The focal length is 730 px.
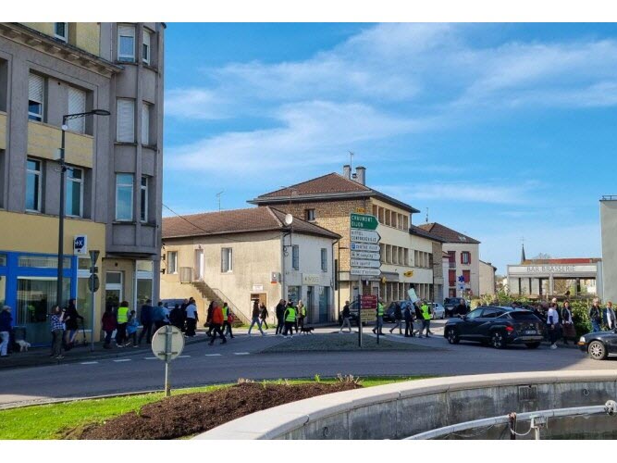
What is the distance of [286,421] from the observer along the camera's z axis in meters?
6.50

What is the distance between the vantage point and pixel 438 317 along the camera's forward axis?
183ft

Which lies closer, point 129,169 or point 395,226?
point 129,169

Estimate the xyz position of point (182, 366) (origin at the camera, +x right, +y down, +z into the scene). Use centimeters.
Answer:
(-315, 337, 1824)

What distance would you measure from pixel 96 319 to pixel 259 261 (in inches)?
699

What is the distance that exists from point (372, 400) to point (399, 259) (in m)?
57.5

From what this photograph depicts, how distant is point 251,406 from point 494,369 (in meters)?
9.50

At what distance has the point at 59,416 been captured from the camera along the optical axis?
946 centimetres

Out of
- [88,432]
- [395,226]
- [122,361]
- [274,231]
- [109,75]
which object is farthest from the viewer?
[395,226]

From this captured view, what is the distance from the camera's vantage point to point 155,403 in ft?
30.3

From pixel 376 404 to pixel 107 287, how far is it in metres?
21.9

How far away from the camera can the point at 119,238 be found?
2850cm

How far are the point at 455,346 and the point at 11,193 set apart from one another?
15848 mm

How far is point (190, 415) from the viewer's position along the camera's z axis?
838cm

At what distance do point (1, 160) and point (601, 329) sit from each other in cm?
2088

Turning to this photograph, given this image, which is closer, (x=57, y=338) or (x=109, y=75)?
(x=57, y=338)

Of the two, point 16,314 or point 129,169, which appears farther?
point 129,169

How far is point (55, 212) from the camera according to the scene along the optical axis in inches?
1028

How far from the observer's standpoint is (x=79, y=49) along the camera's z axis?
26.4 meters

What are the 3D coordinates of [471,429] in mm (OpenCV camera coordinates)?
(2183, 2648, 9745)

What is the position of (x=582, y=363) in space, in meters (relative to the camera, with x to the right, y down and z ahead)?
(7.25, 3.49, 19.24)

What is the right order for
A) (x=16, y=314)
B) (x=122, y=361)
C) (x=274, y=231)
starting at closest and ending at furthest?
(x=122, y=361), (x=16, y=314), (x=274, y=231)

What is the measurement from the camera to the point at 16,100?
24.4 m
